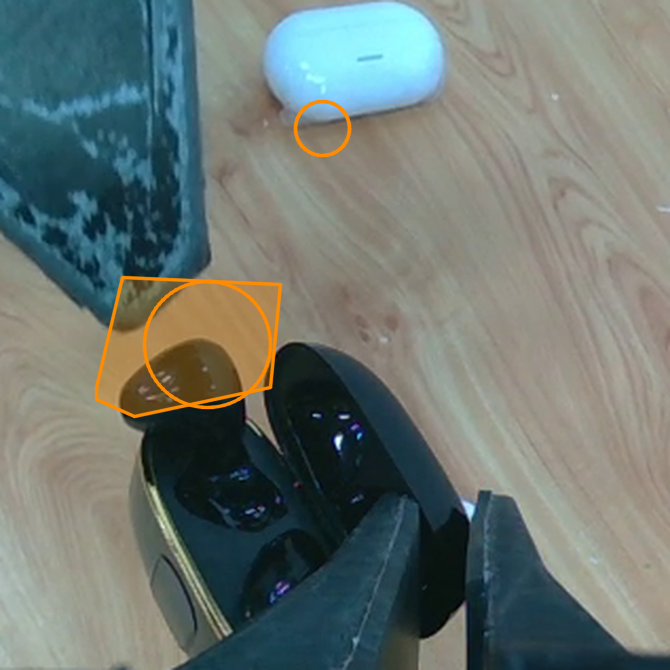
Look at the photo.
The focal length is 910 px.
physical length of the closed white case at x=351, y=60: 67 mm
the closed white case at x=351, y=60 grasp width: 40 mm
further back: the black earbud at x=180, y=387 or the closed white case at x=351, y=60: the closed white case
